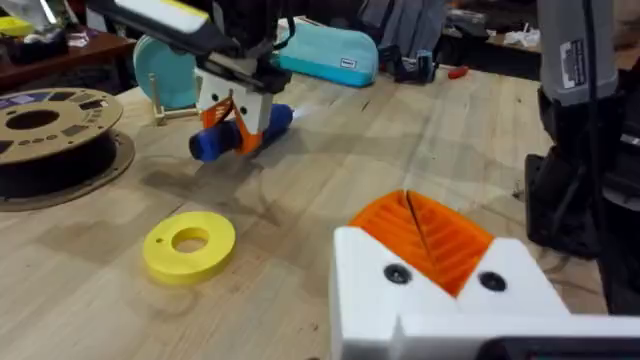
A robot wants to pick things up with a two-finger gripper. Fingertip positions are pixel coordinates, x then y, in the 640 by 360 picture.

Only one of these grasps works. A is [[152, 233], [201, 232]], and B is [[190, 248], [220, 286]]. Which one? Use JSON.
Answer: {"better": "B", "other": "finger_hits_object"}

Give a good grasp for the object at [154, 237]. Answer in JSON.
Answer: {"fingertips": [[194, 248], [245, 235]]}

